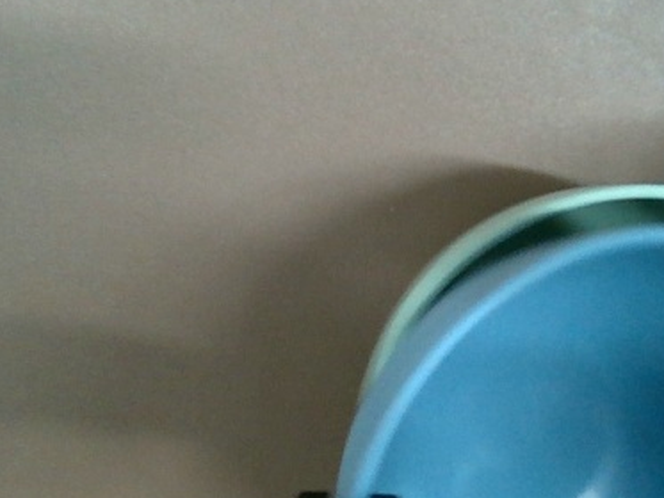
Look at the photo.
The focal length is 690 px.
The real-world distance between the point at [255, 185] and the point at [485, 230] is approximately 7.3 cm.
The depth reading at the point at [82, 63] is 19.7 cm.
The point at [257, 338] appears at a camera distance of 22.1 cm.
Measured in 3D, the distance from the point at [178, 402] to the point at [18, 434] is 5.3 cm.
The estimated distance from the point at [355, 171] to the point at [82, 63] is 8.0 cm.
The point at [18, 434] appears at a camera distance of 22.9 cm.
